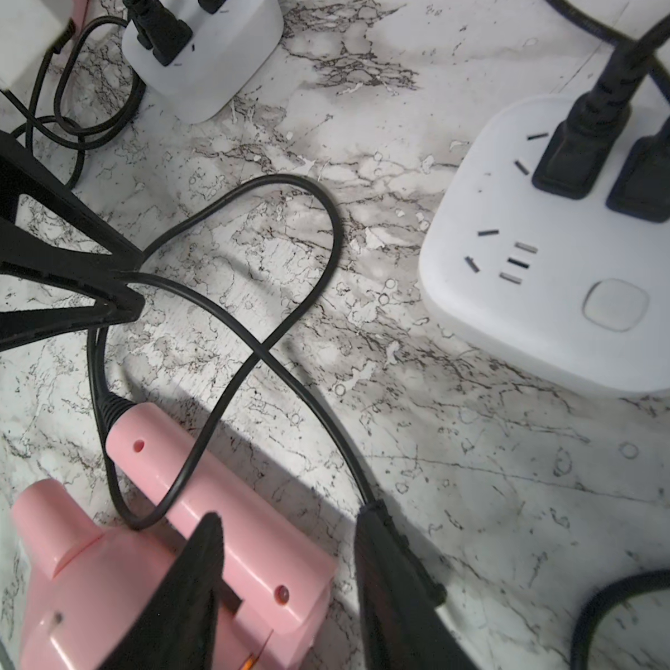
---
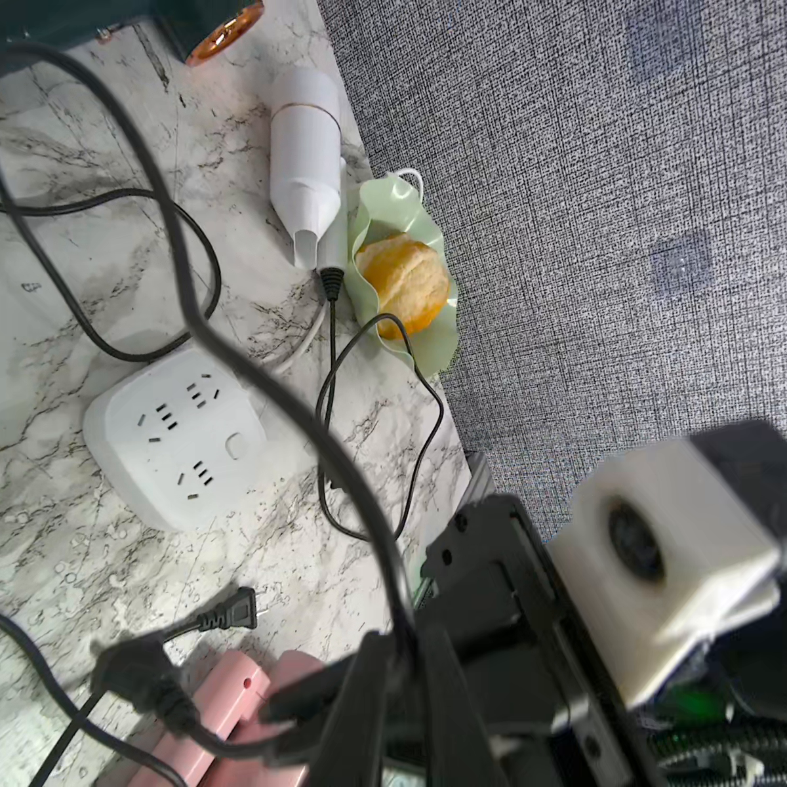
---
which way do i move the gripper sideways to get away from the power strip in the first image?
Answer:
left
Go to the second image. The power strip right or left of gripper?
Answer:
left
